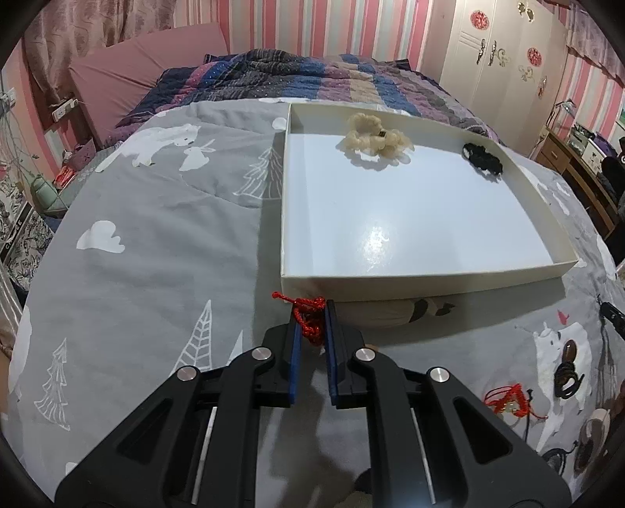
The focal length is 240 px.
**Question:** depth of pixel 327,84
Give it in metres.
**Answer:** 1.070 m.

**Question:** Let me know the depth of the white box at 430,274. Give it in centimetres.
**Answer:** 12.3 cm.

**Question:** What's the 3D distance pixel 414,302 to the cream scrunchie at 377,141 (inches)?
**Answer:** 6.8 in.

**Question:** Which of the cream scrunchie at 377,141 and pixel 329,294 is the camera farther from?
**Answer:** The cream scrunchie at 377,141.

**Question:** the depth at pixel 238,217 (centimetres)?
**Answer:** 18.5 cm.

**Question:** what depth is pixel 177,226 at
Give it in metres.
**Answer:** 0.175 m.

